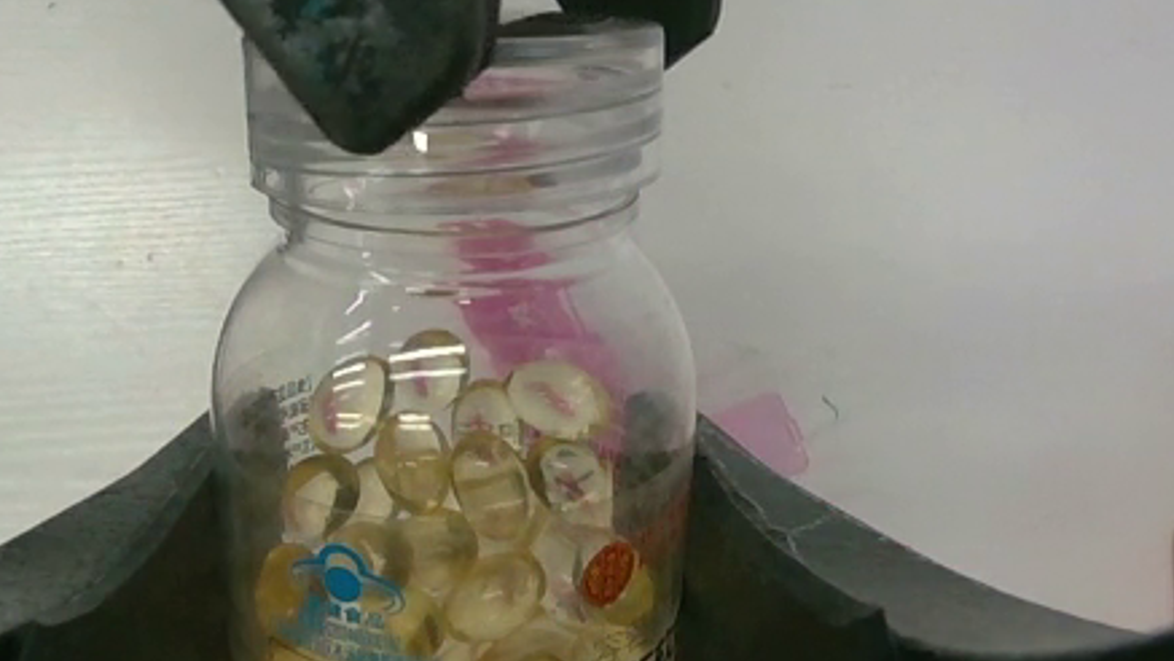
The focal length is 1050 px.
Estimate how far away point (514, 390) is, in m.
0.087
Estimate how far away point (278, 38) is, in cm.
7.0
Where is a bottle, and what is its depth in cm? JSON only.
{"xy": [455, 412], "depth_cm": 8.7}
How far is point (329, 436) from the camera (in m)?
0.090
